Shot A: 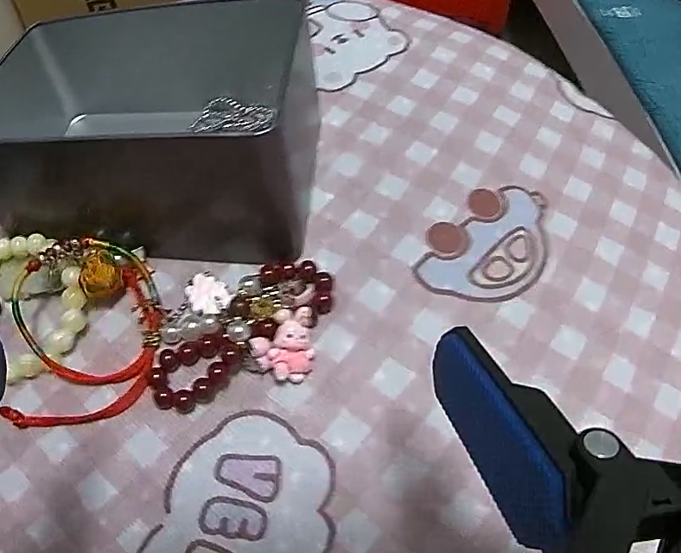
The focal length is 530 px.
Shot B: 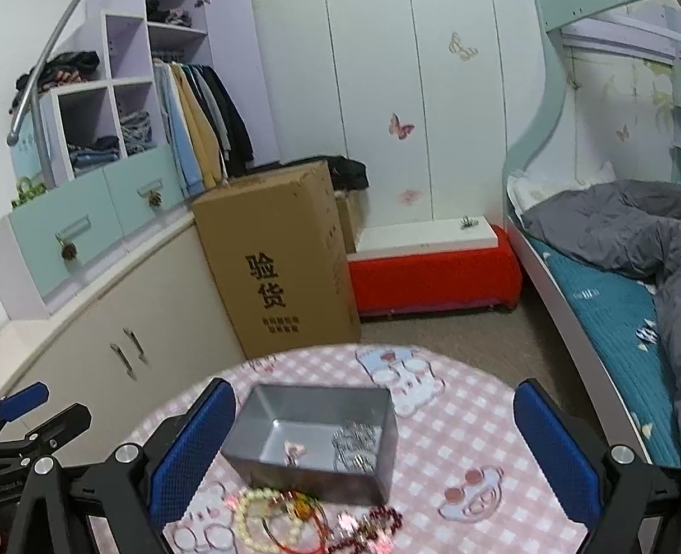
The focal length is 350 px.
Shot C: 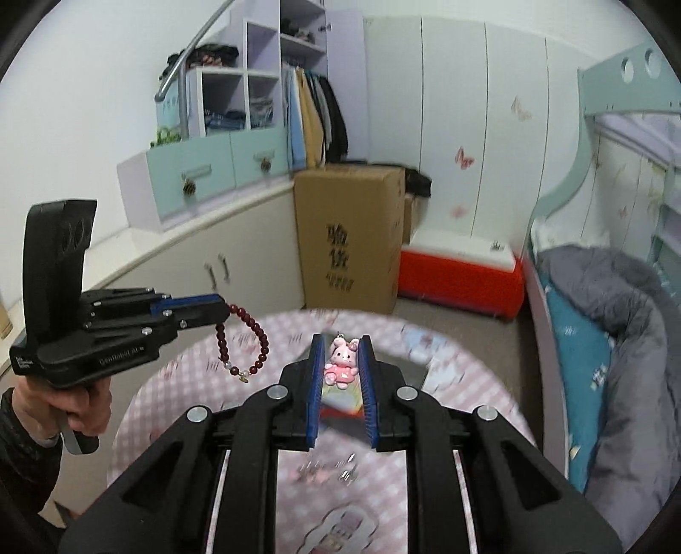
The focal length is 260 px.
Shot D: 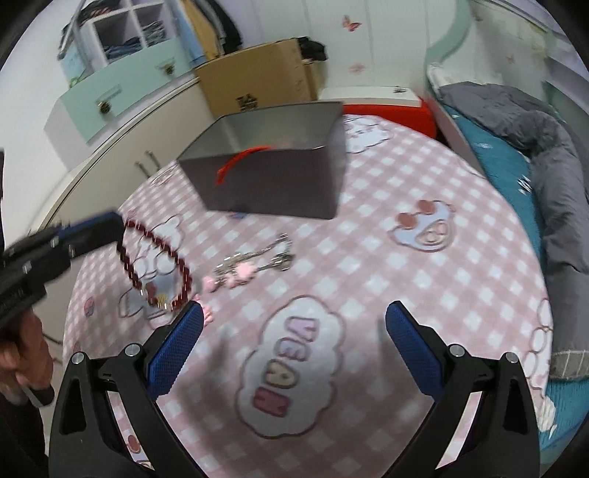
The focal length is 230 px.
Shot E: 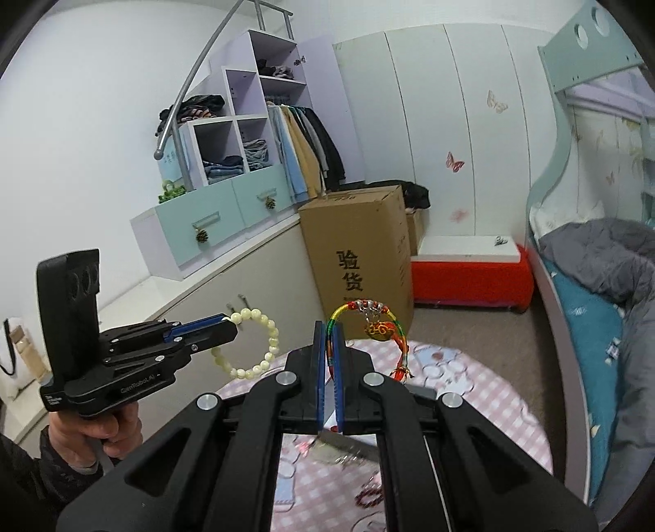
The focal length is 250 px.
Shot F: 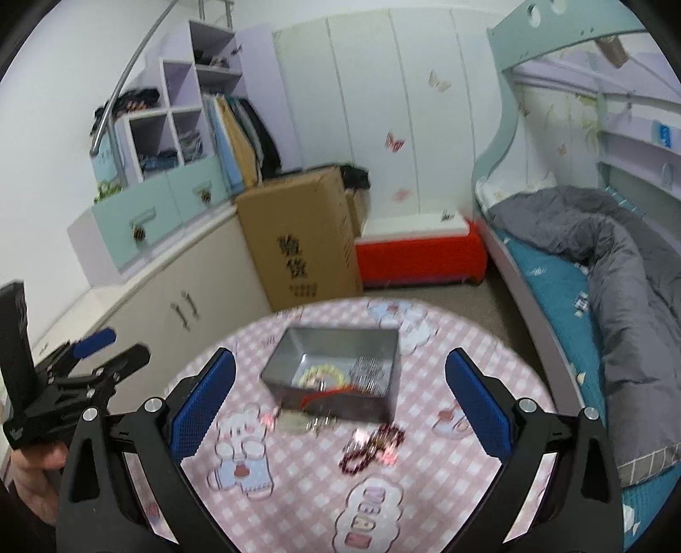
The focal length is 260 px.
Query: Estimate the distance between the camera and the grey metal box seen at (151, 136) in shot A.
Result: 159 mm.
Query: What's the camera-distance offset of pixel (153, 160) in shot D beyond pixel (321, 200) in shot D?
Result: 571 mm.
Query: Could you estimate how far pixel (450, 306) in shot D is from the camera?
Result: 120 mm.
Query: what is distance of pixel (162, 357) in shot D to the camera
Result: 66 mm.
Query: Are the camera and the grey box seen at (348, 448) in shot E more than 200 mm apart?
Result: Yes.
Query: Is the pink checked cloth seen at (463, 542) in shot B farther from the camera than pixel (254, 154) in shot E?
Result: No.
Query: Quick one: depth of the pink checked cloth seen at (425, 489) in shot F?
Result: 179 mm.
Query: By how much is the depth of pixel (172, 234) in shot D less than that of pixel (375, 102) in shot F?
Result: 1118 mm.
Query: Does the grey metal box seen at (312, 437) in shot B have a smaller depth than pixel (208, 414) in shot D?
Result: No.
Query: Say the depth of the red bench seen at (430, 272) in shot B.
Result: 1473 mm.
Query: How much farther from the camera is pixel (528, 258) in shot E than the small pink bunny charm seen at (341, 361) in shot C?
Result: 1087 mm.
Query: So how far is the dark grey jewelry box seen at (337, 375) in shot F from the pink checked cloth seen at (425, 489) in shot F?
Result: 188 mm.
